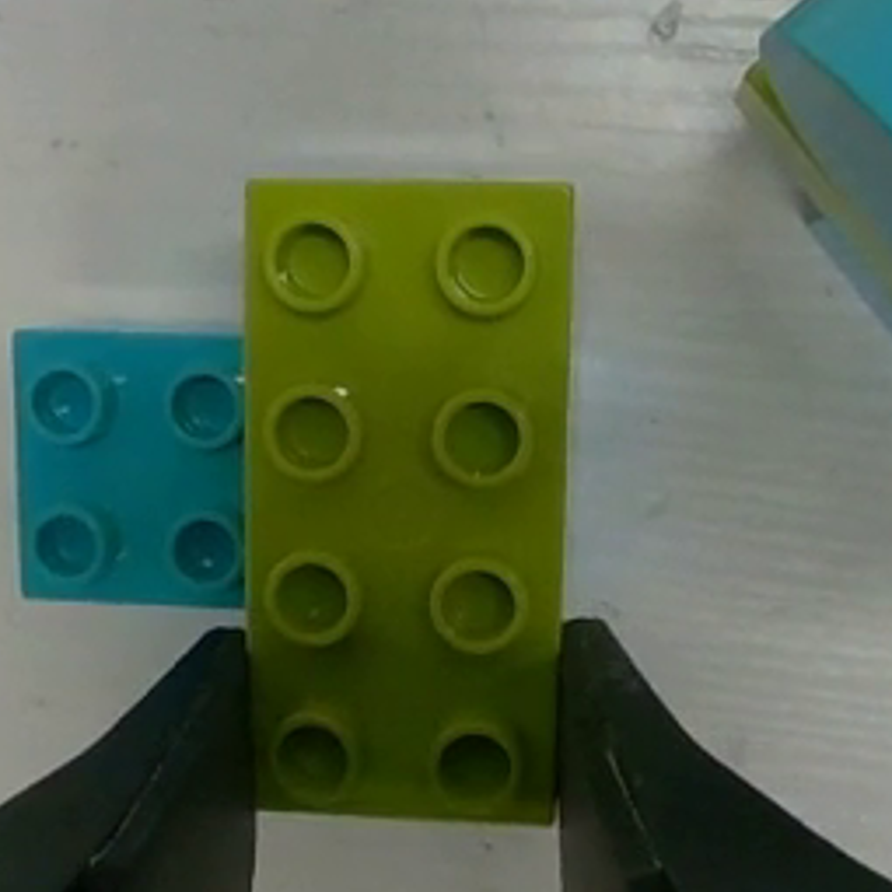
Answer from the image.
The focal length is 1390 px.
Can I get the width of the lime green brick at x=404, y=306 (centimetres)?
About 3.0cm
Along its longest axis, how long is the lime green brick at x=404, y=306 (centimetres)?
About 6.1cm
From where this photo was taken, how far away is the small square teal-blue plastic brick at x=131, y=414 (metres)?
About 0.155m
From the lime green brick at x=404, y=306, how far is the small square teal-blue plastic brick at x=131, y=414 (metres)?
About 0.042m
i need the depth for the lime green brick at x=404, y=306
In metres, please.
About 0.129m
